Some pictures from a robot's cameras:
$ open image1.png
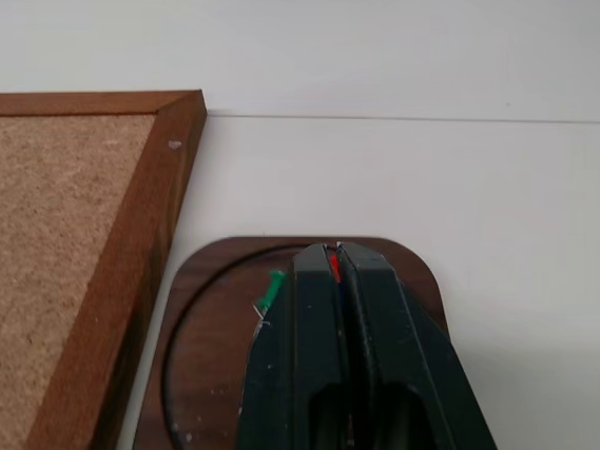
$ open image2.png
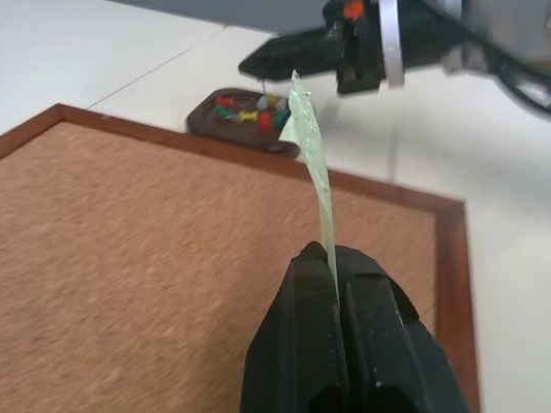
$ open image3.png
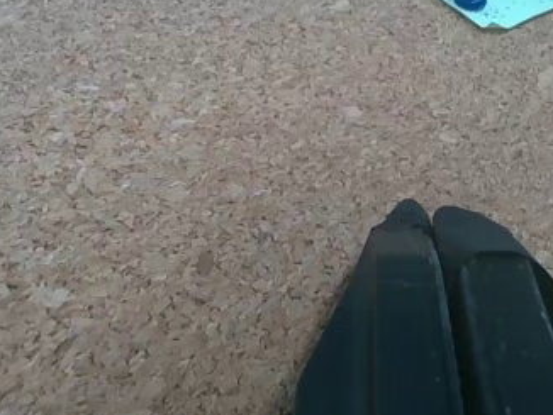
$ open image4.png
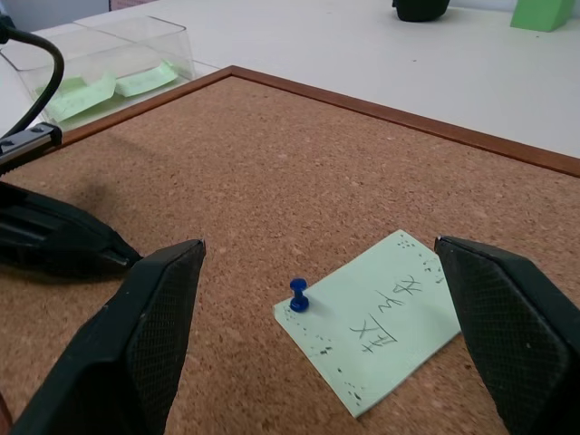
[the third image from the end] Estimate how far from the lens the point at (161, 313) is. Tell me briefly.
The depth is 0.171 meters.
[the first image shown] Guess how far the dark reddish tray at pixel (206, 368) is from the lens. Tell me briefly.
Roughly 0.123 meters.
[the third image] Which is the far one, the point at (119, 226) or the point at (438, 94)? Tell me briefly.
Looks like the point at (438, 94).
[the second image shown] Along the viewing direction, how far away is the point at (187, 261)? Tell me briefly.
It's about 0.195 meters away.
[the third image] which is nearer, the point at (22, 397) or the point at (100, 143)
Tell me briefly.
The nearer one is the point at (22, 397).
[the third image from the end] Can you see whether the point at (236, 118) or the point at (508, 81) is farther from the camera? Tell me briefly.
The point at (236, 118) is deeper.
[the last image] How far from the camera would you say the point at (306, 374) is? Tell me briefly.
Estimated at 0.124 meters.
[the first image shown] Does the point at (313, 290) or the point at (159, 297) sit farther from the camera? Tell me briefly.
The point at (159, 297) is deeper.
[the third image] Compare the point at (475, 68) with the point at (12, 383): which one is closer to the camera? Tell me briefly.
the point at (12, 383)
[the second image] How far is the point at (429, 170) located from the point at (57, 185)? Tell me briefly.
0.238 meters or so.
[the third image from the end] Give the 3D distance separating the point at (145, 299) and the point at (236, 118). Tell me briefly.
I get 0.180 meters.
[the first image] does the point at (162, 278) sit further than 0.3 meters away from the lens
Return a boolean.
false
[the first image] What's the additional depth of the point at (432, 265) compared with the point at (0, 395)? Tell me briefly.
Looks like 0.031 meters.
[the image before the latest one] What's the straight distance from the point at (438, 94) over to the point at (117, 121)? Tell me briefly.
Somewhere around 0.062 meters.
